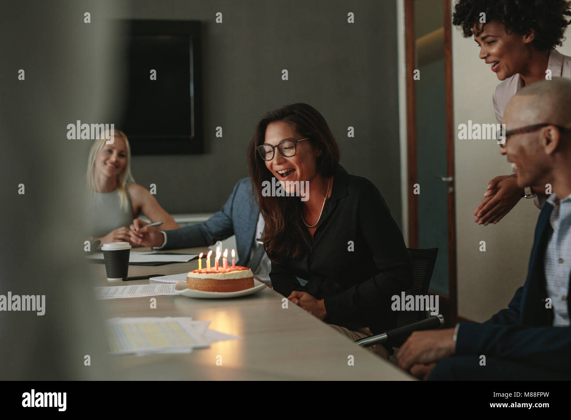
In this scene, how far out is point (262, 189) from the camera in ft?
6.65

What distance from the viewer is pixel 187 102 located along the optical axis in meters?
3.79

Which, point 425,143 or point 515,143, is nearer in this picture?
point 515,143

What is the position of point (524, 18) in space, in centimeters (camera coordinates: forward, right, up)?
(188, 90, 72)

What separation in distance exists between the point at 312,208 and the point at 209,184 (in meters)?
2.06

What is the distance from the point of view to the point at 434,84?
3729 mm

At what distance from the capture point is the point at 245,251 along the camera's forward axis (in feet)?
8.23

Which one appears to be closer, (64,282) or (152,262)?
(64,282)

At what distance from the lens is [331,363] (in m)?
0.82

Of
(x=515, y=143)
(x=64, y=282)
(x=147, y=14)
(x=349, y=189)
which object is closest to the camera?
(x=64, y=282)

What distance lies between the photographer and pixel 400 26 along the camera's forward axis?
408 cm

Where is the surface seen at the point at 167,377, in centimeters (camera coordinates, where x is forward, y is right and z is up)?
(77, -18, -26)

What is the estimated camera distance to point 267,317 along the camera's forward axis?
1.18 meters

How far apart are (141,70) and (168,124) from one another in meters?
0.45

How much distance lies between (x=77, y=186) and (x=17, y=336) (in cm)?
7

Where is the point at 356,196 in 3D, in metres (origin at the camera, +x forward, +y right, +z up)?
(1.78, 0.25, 0.05)

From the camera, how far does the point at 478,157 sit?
3.18 m

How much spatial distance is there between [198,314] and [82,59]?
104 cm

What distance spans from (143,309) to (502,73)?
1596 millimetres

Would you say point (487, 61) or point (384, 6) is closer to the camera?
point (487, 61)

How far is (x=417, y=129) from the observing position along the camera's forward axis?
401 cm

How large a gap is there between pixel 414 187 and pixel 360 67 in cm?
108

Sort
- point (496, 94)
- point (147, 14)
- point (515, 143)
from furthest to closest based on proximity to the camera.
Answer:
point (147, 14) → point (496, 94) → point (515, 143)
